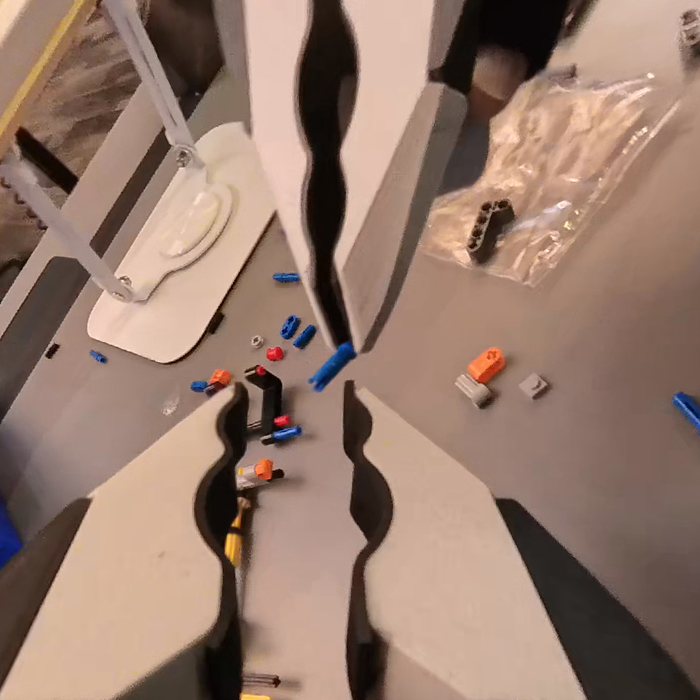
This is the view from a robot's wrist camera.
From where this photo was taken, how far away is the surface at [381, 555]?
3.1 inches

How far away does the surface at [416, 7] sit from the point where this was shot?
5.1 inches

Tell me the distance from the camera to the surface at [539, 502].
8.2 inches

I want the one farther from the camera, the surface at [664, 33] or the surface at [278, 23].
The surface at [664, 33]

